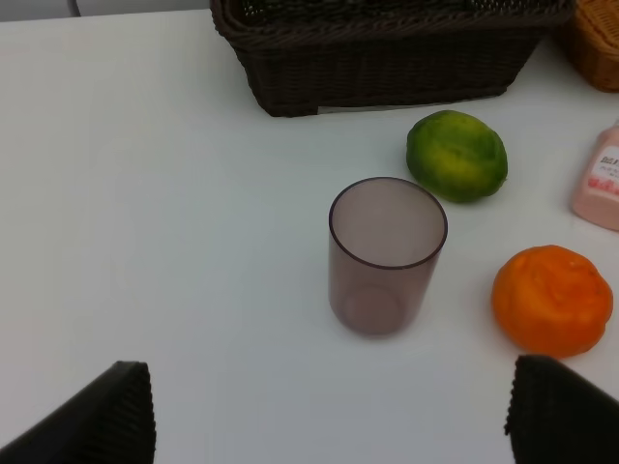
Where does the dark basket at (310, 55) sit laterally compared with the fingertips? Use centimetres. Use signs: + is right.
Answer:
-0.4
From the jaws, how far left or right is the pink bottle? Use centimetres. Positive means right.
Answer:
20.5
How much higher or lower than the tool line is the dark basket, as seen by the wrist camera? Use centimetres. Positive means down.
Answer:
-2.5
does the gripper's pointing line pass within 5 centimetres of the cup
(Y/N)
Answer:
N
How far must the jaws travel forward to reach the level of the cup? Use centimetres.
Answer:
23.2
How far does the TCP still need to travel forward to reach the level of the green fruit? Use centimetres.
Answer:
31.8
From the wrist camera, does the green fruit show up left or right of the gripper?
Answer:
right
